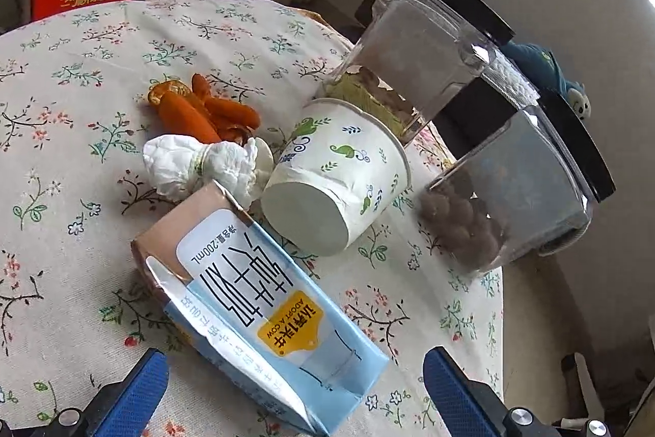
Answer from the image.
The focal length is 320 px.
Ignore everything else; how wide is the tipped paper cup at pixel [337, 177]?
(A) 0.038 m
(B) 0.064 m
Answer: B
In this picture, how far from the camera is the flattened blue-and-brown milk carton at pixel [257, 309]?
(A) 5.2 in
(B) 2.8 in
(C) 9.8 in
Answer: A
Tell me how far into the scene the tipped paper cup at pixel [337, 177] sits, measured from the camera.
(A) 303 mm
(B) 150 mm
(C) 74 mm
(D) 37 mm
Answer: B
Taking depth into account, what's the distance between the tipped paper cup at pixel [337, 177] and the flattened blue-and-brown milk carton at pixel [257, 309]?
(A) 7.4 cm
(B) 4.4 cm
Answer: A
